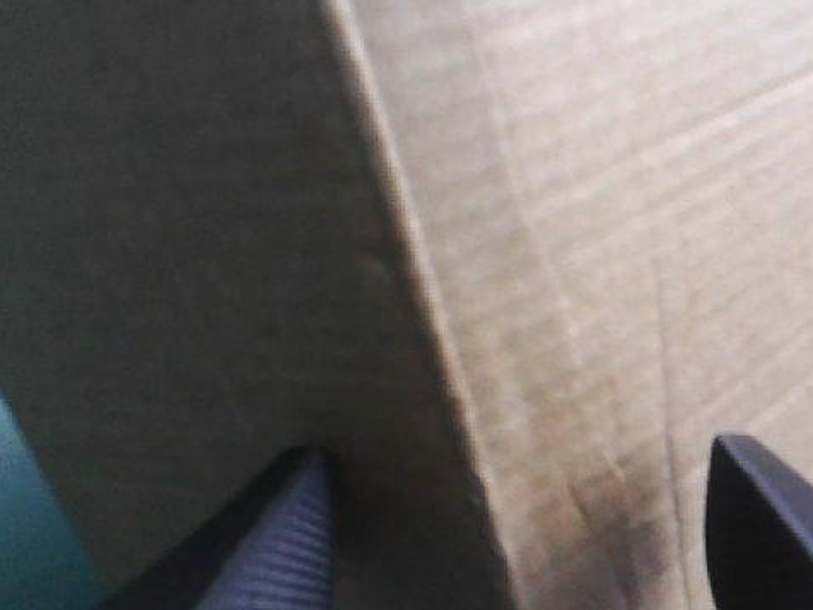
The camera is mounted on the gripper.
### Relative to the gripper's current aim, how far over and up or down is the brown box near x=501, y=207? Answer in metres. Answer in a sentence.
The offset is 0.003 m to the left and 0.043 m up.

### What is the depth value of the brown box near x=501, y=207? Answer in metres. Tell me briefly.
Close to 0.107 m.

